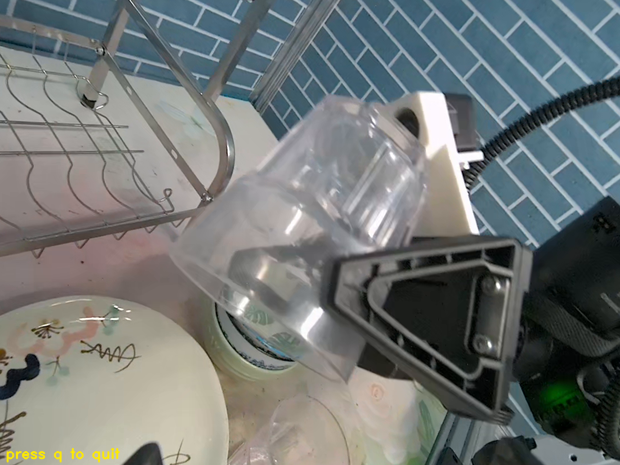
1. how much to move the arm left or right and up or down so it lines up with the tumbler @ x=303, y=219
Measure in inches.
0.3in to the left; 1.3in up
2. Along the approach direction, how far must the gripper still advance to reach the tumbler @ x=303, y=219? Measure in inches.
2.4in
